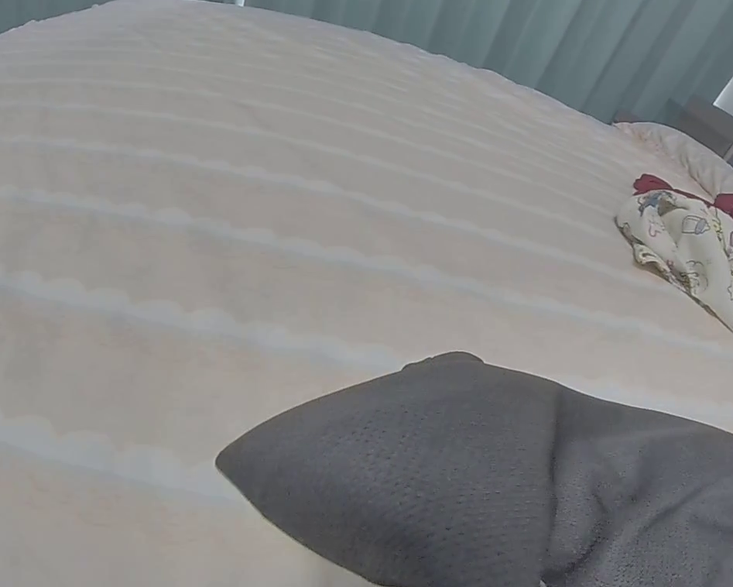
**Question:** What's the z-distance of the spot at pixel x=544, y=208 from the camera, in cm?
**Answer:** Looks like 39.9 cm.

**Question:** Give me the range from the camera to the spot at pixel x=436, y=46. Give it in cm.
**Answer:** Its depth is about 129.8 cm.

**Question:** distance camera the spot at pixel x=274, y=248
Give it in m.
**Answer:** I'd estimate 0.253 m.

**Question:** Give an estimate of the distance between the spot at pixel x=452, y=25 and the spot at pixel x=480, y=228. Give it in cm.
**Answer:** That's roughly 126.6 cm.

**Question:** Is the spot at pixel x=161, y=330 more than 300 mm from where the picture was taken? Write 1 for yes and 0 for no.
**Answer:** 0

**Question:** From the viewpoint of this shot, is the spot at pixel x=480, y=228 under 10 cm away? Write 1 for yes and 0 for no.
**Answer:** 0

